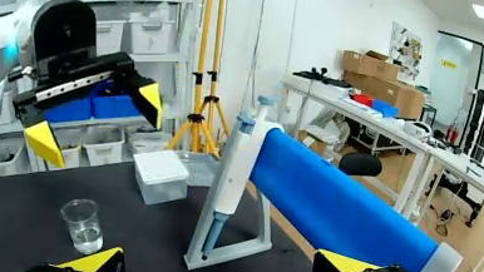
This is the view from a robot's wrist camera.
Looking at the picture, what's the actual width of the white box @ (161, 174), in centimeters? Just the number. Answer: 11.4
